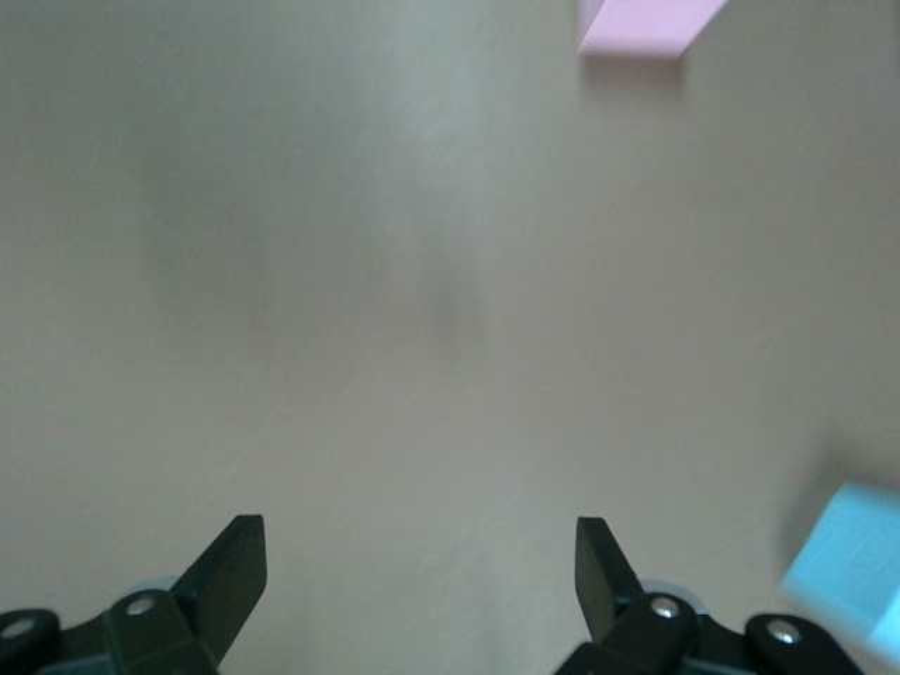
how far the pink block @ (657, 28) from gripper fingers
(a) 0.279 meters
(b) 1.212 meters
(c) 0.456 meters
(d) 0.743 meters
a
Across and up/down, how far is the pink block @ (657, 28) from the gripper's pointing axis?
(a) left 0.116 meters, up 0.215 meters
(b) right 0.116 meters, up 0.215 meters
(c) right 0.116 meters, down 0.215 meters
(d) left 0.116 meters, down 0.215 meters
b
